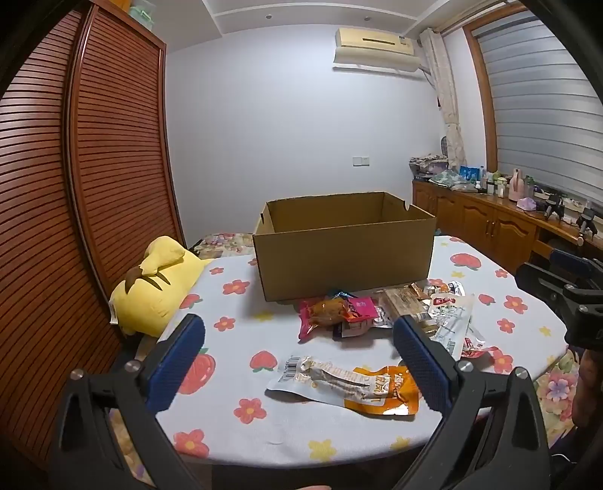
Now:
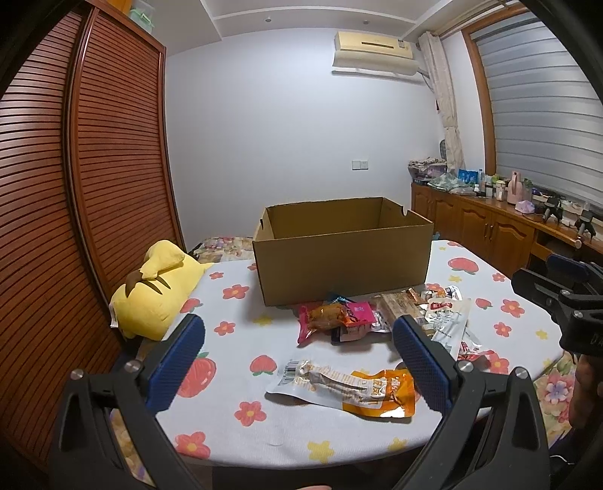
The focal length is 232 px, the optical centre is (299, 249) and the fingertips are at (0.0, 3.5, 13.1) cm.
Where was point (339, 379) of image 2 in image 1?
[341, 375]
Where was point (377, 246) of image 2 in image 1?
[379, 239]
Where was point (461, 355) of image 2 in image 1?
[465, 351]
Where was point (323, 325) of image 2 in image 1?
[324, 320]
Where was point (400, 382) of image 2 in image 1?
[403, 378]
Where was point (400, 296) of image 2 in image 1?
[403, 291]
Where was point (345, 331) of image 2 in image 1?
[347, 327]
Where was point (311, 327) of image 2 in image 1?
[313, 322]
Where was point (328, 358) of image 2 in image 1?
[329, 353]
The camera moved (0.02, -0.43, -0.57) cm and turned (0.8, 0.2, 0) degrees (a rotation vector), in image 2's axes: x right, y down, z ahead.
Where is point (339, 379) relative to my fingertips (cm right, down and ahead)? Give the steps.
In image 1: (341, 375)
Lens distortion: too large to triangulate
Estimated depth ≈ 22.5 cm
Right of the camera ≈ 4.4 cm
Down from the camera ≈ 14.3 cm
Offset = (right, down, depth) - fingertips = (4.4, 14.3, 22.5) - (0.0, 3.5, 13.1) = (4.4, 10.8, 9.4) cm
If I closed now, would that point be between the fingertips? no
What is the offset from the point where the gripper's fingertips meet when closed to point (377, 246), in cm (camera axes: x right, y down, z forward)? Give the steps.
In image 1: (379, 239)
Lens distortion: small
Corrected for the turn = (379, 239) rotated by (-0.8, -0.2, 0) degrees = (378, 242)
Shift in y = 242 - 246 = -4 px, too small to triangulate
Estimated depth ≈ 34.8 cm
Right of the camera ≈ 12.1 cm
Down from the camera ≈ -0.6 cm
Offset = (right, down, depth) - fingertips = (12.1, -0.6, 34.8) - (0.0, 3.5, 13.1) = (12.1, -4.1, 21.7) cm
If I closed now, would that point be between the fingertips? no
